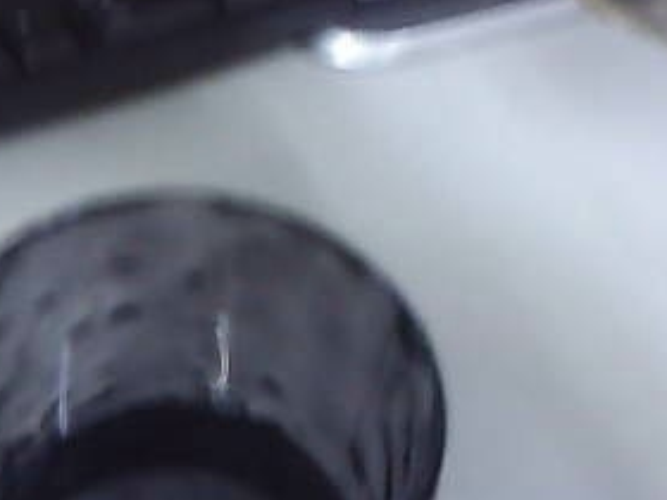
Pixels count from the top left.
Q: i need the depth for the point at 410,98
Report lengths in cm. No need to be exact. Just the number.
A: 35
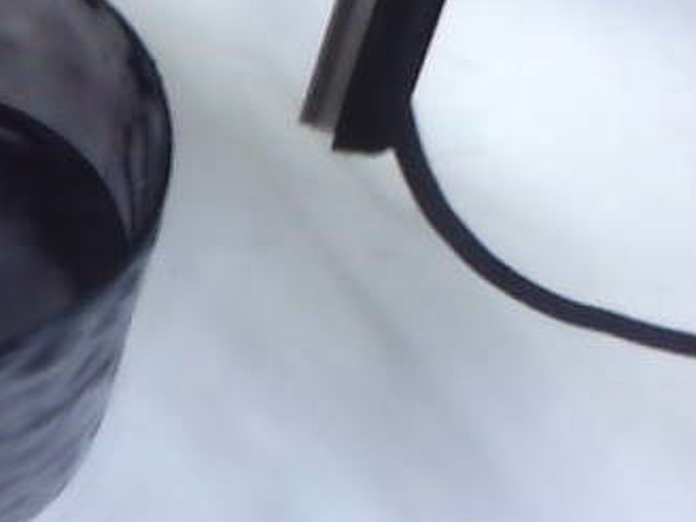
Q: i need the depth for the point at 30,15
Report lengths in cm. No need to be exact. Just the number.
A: 15
